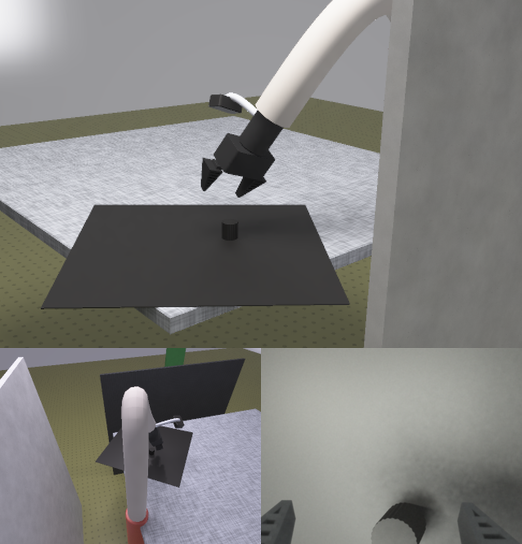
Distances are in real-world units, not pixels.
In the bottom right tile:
Input: Length of the straight line joining point x=395, y=520 and point x=404, y=388? Roughly is fine.
Output: ~8 cm
Input: Tell me the distance from the viewpoint to the cap seen at x=398, y=533. Roughly is fine.
Output: ~20 cm
Input: Point x=404, y=388: less than 40 cm from camera? Yes or no?
Output: yes
Input: How far is it from point x=378, y=534 over to point x=368, y=439? Roughly is fine.
Output: ~7 cm
Input: Distance between the cap seen at x=398, y=533 and point x=334, y=383 please
Roughly is fine.
Output: ~11 cm
